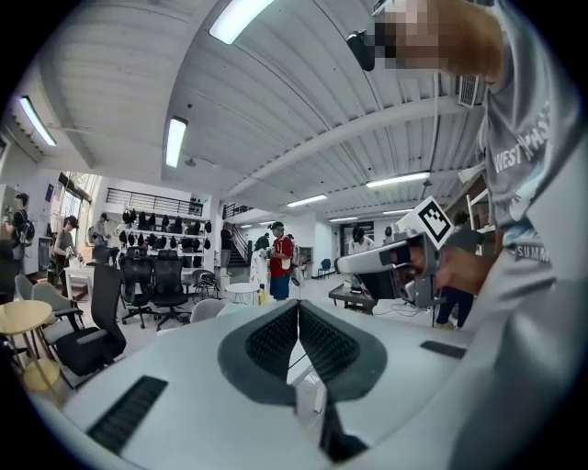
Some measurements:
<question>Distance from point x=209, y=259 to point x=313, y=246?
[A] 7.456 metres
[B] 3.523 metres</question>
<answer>B</answer>
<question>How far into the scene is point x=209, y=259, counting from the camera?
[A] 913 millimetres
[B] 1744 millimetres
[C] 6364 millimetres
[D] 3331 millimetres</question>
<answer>D</answer>
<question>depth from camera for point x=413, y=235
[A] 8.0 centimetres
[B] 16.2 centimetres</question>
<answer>B</answer>
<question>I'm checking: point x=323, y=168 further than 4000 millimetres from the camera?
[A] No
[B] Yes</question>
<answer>A</answer>
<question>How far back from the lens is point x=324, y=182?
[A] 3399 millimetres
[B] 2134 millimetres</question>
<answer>A</answer>
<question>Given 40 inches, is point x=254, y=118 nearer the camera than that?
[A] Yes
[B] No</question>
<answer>B</answer>
